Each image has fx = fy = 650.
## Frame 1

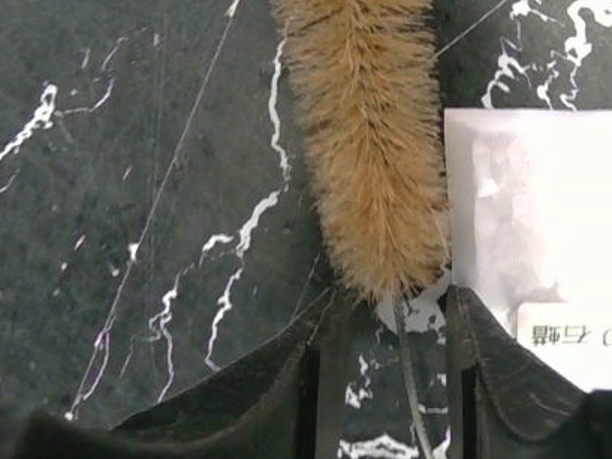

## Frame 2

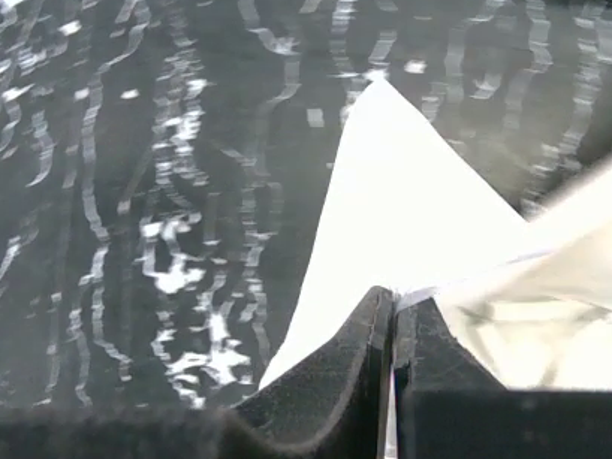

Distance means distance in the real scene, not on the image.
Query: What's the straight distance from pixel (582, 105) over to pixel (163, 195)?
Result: About 0.230 meters
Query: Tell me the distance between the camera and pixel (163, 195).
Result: About 0.373 meters
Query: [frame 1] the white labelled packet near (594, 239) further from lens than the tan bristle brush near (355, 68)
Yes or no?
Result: Yes
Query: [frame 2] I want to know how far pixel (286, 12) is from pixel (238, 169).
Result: About 0.088 meters
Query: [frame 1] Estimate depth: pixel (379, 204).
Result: About 0.121 meters
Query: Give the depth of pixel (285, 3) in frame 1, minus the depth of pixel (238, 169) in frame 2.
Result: -0.242 meters
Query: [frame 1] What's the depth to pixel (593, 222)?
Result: About 0.133 meters
